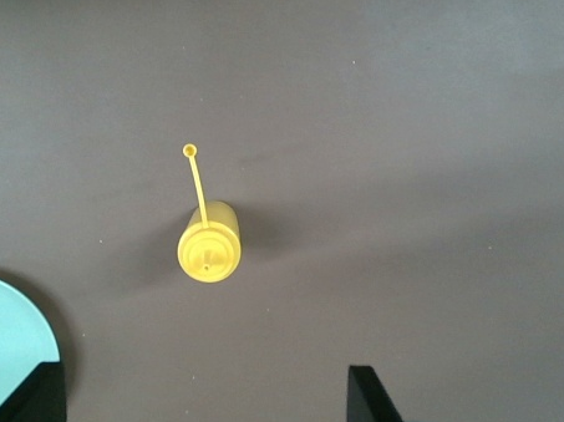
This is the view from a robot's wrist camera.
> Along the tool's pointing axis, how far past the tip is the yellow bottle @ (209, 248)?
approximately 18.9 cm
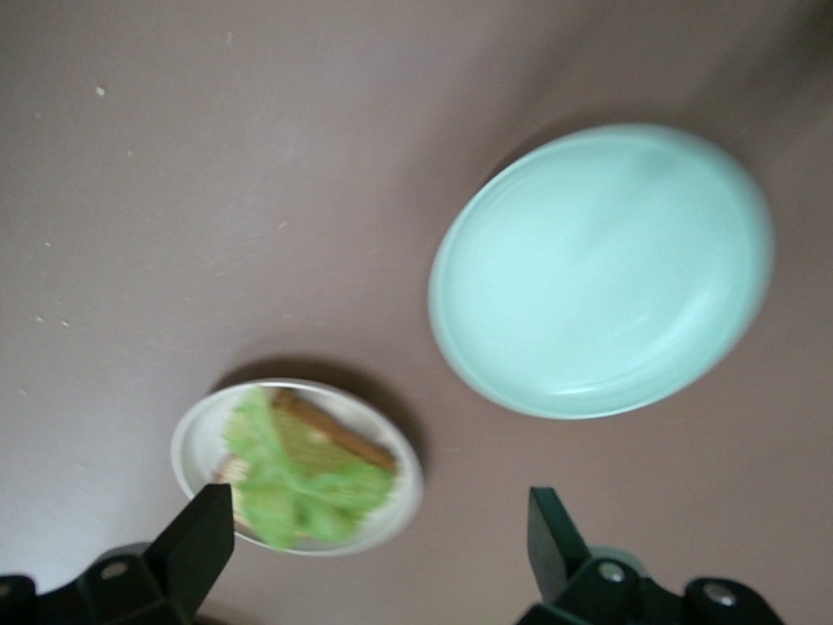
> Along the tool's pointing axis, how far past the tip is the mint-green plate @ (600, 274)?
approximately 17.3 cm
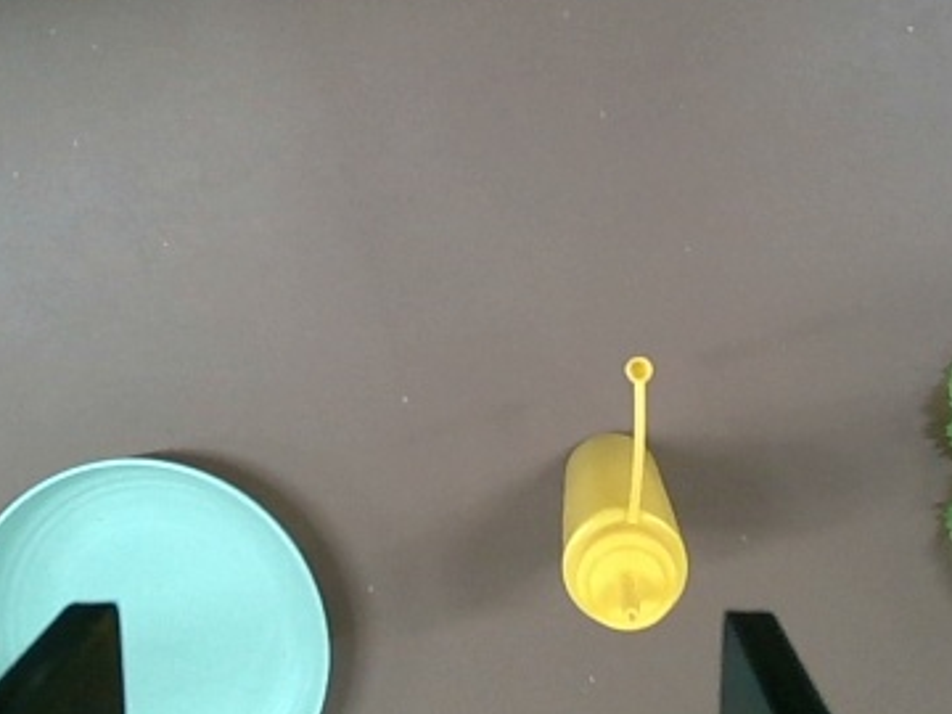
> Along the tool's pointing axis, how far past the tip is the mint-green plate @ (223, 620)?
approximately 36.4 cm
